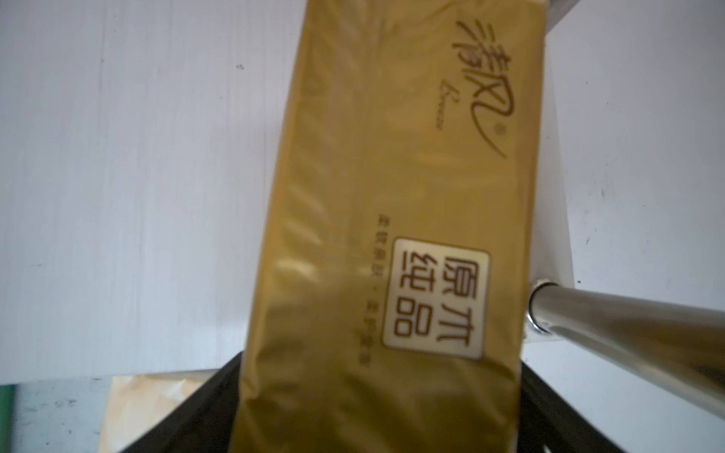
> What is the true 3D distance from the point at (397, 327) to the low board at (117, 156)? No need to be exact. Tell me briefly.
The point at (397, 327) and the low board at (117, 156) sit about 7 in from each other.
> does the shiny gold tissue box at (392, 235) sit closer to the lens than the low board at (117, 156) does
yes
> Where along the depth axis is the point at (617, 139), counting from the camera? No need to be exact. Tell me briefly.
The range from the camera to the point at (617, 139) is 10 in.
